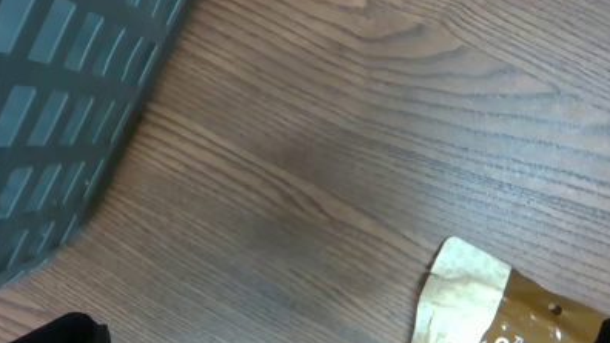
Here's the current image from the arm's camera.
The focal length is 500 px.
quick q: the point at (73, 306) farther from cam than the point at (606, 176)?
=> yes
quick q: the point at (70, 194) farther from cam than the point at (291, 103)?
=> no
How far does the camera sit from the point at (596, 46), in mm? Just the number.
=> 291
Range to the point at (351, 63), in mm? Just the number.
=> 316
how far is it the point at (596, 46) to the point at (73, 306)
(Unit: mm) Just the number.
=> 379
